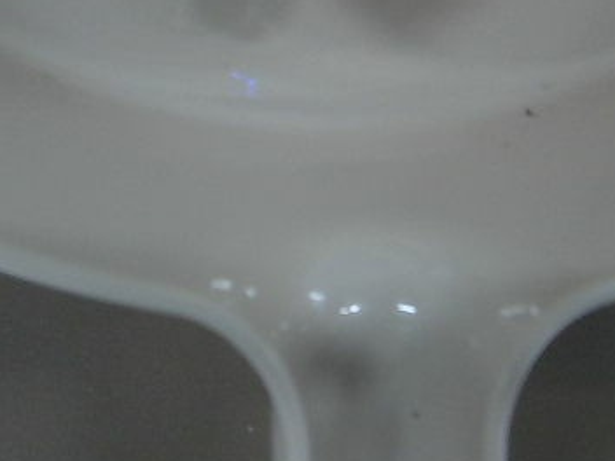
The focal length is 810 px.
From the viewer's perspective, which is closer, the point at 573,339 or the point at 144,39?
the point at 144,39

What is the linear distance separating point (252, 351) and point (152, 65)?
0.206 ft

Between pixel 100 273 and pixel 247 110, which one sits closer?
pixel 100 273

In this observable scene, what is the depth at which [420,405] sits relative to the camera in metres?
0.119

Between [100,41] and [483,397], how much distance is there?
9.2cm

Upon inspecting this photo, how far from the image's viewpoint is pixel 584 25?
6.21 inches

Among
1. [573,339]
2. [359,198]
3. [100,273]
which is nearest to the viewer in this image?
[100,273]

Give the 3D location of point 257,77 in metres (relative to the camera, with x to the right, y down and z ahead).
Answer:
(-0.009, -0.029, 0.154)

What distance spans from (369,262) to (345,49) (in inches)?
1.96

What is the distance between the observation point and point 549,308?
0.386ft

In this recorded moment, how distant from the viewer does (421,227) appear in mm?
131

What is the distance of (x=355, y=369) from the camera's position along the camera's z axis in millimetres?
116

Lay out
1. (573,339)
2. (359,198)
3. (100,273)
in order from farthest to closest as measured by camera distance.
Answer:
1. (573,339)
2. (359,198)
3. (100,273)

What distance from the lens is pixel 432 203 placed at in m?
0.138

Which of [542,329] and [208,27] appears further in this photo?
[208,27]

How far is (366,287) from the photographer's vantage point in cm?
12.2

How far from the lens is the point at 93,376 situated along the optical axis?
0.170m

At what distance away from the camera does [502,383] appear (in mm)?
126

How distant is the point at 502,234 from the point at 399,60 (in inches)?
1.79

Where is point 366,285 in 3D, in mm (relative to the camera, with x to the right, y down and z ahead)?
(9, 8, 122)

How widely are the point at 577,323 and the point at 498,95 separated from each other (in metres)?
0.055

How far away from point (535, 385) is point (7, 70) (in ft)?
0.417

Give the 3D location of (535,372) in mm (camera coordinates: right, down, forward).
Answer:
(50, 31, 181)
